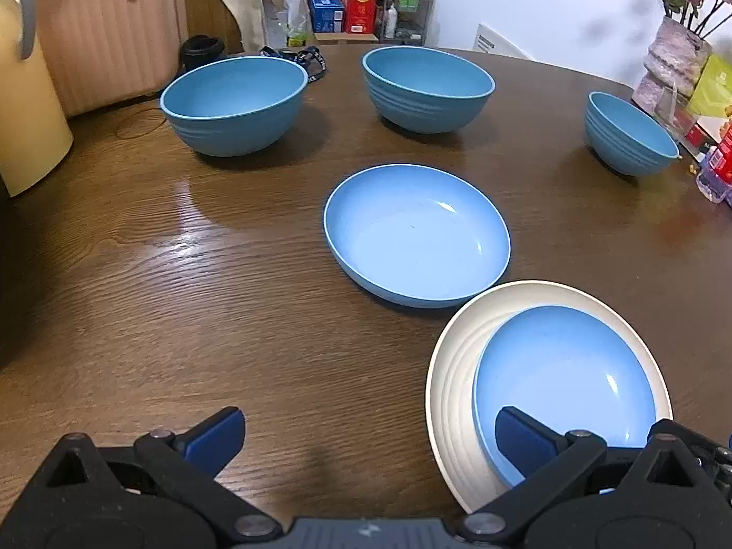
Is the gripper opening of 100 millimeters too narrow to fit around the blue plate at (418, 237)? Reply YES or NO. YES.
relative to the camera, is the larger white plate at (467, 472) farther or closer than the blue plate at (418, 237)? Closer.
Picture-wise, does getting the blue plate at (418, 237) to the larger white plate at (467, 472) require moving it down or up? Down.
